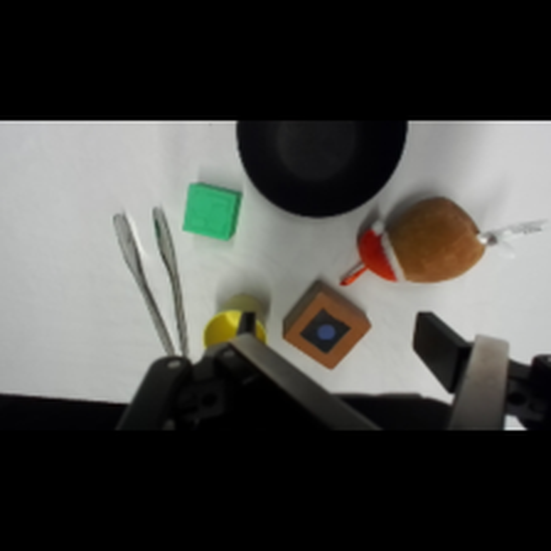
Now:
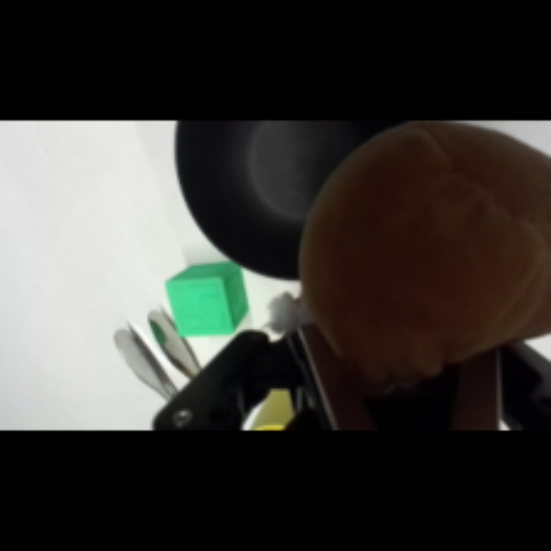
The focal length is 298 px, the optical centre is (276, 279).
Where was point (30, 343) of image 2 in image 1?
[8, 200]
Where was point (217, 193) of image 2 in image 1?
[253, 134]
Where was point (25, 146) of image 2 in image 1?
out of view
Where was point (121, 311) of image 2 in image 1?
[122, 200]
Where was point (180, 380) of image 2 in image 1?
[153, 275]
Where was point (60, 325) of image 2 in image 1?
[51, 194]
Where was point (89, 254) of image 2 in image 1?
[112, 140]
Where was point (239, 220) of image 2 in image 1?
[260, 160]
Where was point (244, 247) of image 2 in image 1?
[261, 179]
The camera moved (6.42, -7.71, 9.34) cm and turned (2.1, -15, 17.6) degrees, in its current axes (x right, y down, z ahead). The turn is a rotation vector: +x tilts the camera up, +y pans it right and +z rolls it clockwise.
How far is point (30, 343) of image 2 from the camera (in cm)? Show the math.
Same point in image 1: (8, 200)
Lens distortion: small
With the camera's turn undone = (8, 200) rotated by (-2.1, 15, -17.6) degrees = (117, 283)
Shift in x = 117 - 30 = 87 px
Pixels from centre = 117 - 276 = -159 px
Depth = (focal length × move right - pixels from centre × move ahead) / shift = (298 × 6.42 - (-159) × 9.34) / 87 = (1913.16 - (-1485.06)) / 87 = 3398.22 / 87 = 39.1 cm
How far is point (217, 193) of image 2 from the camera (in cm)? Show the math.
Same point in image 1: (253, 134)
Lens distortion: small
With the camera's turn undone = (253, 134) rotated by (-2.1, 15, -17.6) degrees = (289, 149)
Shift in x = 289 - 217 = 72 px
Pixels from centre = 289 - 276 = 13 px
Depth = (focal length × move right - pixels from centre × move ahead) / shift = (298 × 6.42 - 13 × 9.34) / 72 = (1913.16 - 121.42) / 72 = 1791.74 / 72 = 24.9 cm
